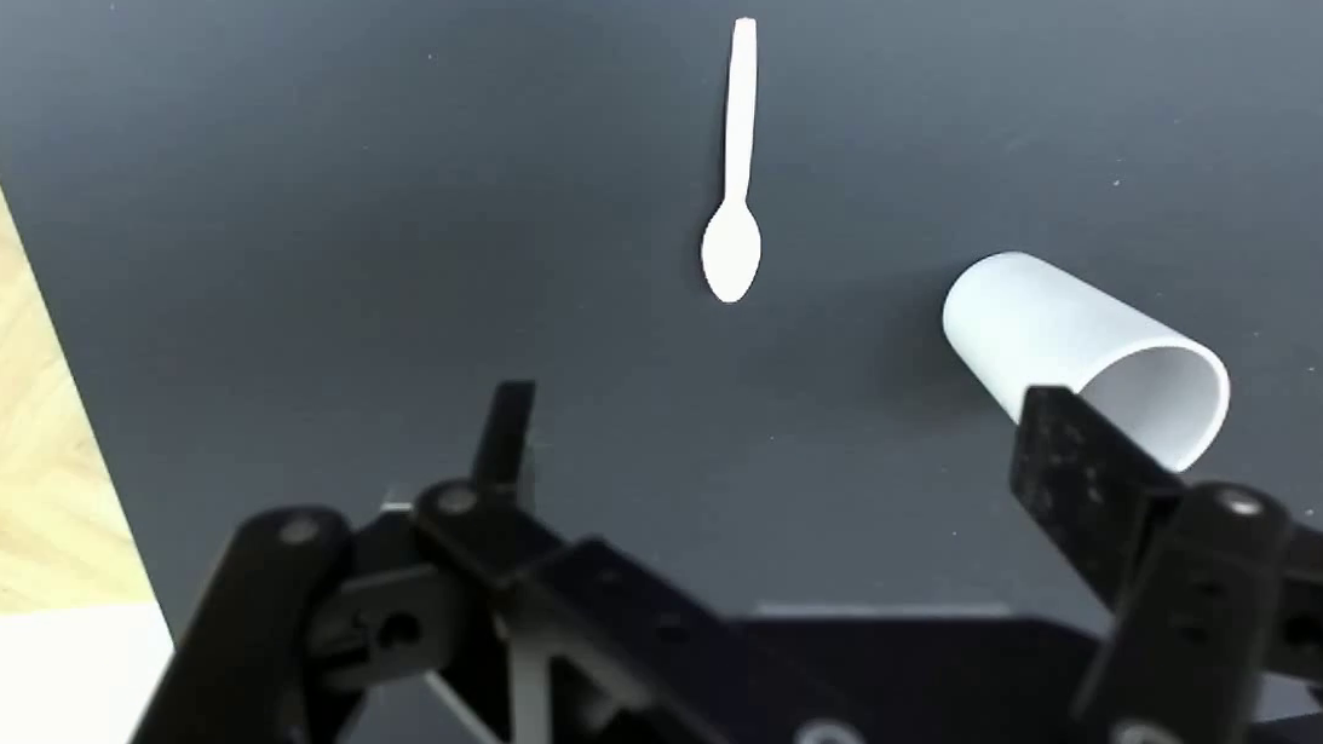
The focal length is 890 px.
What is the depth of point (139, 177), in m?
0.43
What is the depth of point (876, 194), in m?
0.49
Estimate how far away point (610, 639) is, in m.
0.08
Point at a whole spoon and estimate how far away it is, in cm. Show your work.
Position in the image: (736, 162)
Opposite edges: (730, 53), (730, 303)
Apparent size = 303 - 53 = 250 px
Physical size ≈ 13.4 cm
Depth = focal length · physical size / apparent size = 890 · 13.4 / 250 = 47.7 cm
